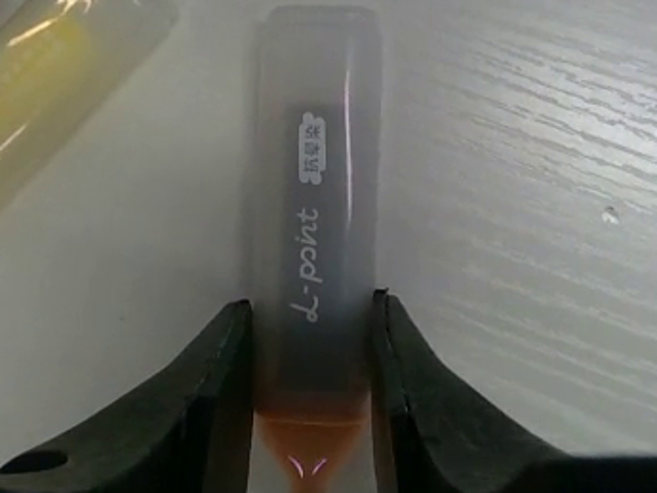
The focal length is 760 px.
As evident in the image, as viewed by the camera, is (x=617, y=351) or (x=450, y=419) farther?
(x=617, y=351)

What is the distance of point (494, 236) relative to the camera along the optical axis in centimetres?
15.0

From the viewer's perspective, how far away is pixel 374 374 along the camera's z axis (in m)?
0.120

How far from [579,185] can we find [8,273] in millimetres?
120

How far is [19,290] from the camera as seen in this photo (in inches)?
6.33

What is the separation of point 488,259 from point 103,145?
8.3cm

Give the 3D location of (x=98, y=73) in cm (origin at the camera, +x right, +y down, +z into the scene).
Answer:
(-4.6, -3.5, 15.0)

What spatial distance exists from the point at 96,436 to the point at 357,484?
0.083 metres

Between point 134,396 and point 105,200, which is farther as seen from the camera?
point 105,200

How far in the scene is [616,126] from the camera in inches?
5.77

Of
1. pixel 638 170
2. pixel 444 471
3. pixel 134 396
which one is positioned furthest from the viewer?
pixel 638 170

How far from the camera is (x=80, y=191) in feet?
0.519

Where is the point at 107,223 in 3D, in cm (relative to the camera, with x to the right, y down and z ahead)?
(-4.6, -0.5, 15.8)

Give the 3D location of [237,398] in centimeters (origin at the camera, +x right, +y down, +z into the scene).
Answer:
(-1.4, 2.3, 11.5)

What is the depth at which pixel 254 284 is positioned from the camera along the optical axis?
0.485ft

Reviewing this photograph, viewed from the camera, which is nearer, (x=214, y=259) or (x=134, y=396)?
(x=134, y=396)

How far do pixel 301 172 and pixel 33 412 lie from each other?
0.258 feet

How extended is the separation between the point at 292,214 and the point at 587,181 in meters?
0.059

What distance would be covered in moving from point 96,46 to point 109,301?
0.171 feet

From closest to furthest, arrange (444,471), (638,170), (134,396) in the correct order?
(444,471), (134,396), (638,170)

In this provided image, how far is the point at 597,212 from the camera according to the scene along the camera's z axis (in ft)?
0.485

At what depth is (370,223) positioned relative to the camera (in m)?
0.146

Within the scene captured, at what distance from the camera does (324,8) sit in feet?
0.488
